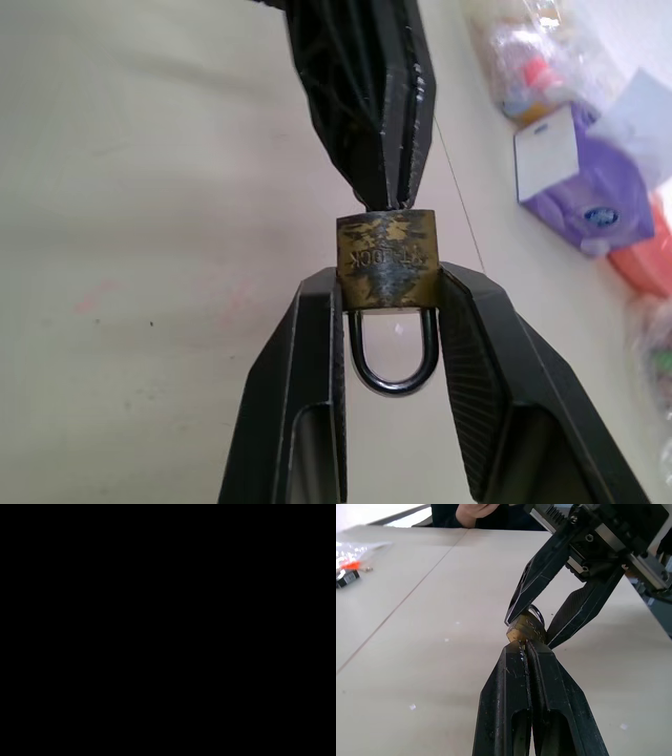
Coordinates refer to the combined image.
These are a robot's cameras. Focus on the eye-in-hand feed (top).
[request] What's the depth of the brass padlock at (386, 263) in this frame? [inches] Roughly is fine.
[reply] 4 in
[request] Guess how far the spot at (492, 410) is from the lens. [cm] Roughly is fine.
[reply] 6 cm
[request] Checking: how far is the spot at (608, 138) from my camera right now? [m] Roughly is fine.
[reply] 0.33 m
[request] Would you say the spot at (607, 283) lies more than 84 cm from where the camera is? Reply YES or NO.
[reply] NO
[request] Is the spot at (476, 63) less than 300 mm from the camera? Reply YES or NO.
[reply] NO
